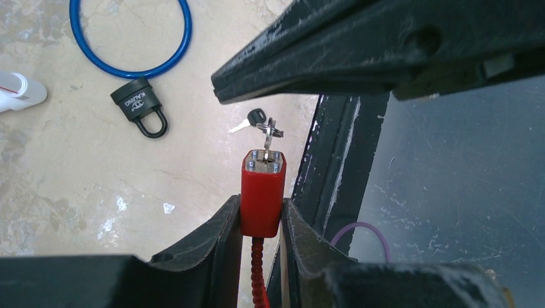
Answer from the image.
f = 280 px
To focus on the red lock at (263, 171) instead of the black padlock at (135, 99), should a photographer set the lens farther or nearer?
Answer: nearer
If a text caption were centered exactly between the red lock at (263, 171) and the black padlock at (135, 99), on which side of the caption would the black padlock at (135, 99) be: right or left?
Answer: left
After trading the spots of the key at (247, 123) and the black padlock at (135, 99), which way would the black padlock at (135, 99) have moved in the picture, left or right?
Answer: right
In the OpenGL convention, where the camera looks down the negative z axis, which object has a z value nearer to zero, the black padlock at (135, 99) or the red lock at (263, 171)?
Answer: the red lock
